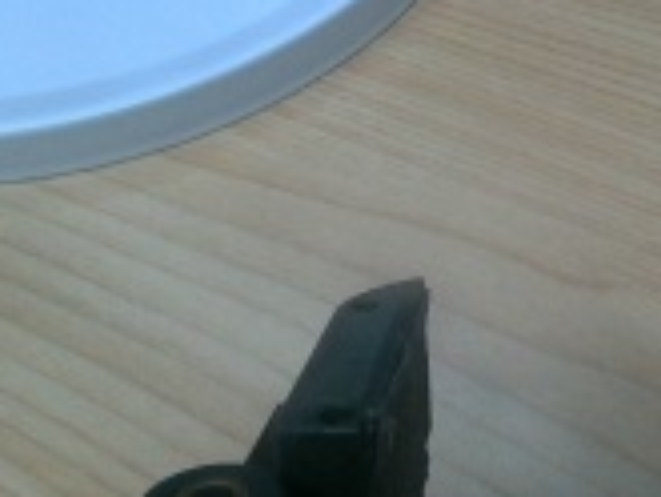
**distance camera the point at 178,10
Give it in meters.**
Roughly 0.199 m

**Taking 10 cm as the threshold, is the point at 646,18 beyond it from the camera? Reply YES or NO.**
YES

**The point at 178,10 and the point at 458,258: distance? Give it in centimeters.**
Roughly 8.5 cm

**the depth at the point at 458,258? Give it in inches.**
Roughly 6.4 in

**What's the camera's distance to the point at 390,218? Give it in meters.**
Roughly 0.170 m

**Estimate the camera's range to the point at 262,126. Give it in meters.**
Roughly 0.190 m

